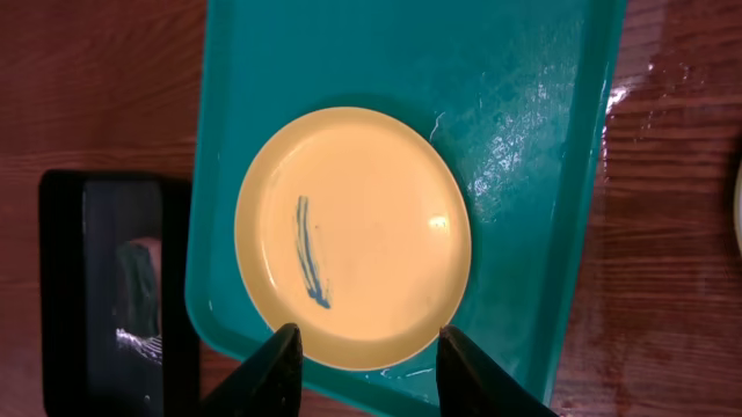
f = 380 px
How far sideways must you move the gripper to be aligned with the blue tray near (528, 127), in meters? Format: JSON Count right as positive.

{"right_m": 0.098}

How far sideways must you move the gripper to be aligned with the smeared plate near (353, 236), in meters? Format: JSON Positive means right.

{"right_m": -0.012}

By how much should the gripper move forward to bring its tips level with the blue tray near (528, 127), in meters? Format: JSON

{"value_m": 0.160}

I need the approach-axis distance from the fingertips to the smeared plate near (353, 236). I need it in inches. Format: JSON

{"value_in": 6.9}

